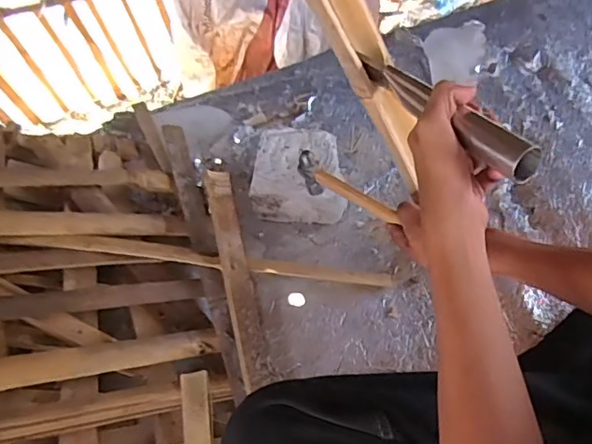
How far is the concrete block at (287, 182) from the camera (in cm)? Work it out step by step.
Opposite edges: (252, 176), (343, 176)
Actual span ≈ 13.3 cm
Apparent span = 343 - 252 = 91 px
Focal length ≈ 540 px
Depth = focal length · actual span / apparent span = 540 · 13.3 / 91 = 78.9 cm
